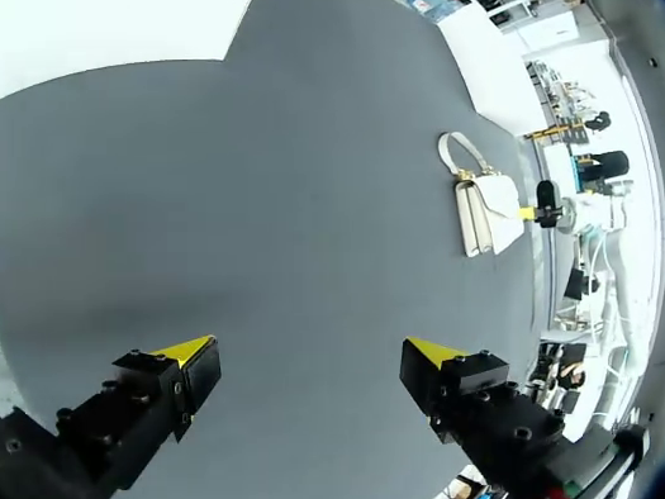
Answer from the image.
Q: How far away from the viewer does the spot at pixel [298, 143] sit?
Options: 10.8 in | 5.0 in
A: 10.8 in
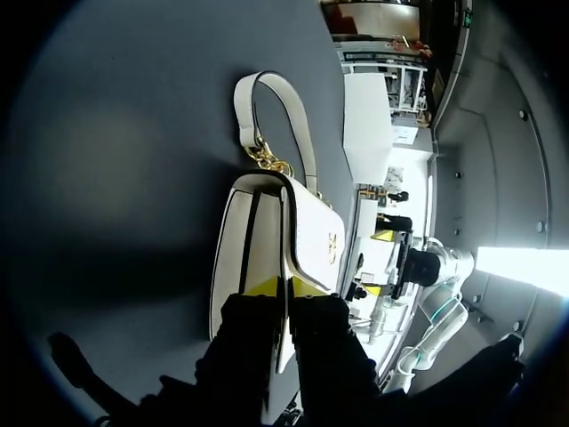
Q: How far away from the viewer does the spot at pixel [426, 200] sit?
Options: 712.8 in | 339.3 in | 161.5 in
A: 161.5 in
